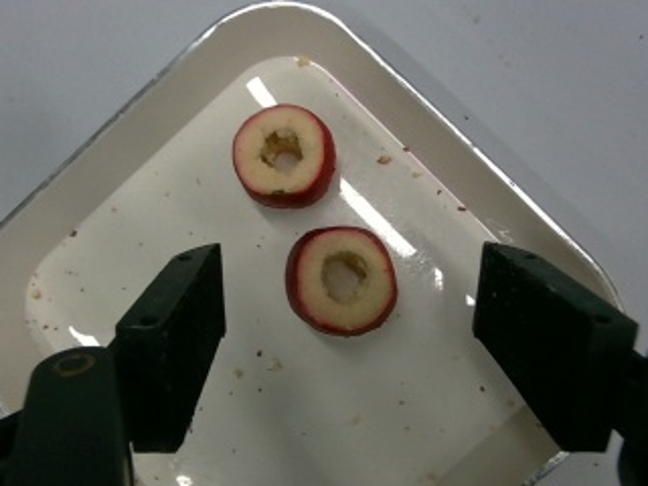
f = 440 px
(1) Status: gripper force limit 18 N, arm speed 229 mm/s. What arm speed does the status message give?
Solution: 229 mm/s
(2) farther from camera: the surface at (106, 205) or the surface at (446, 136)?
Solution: surface at (106, 205)
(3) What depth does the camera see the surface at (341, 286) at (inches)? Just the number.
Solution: 4.6
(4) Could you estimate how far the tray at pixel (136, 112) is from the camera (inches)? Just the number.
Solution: 5.3
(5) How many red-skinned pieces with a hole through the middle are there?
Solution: There are two of them.
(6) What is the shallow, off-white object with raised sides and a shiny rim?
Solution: A tray
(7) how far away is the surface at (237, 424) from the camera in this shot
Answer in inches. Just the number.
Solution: 5.2
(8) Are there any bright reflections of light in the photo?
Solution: Yes, bright reflections show on the shiny white surface.
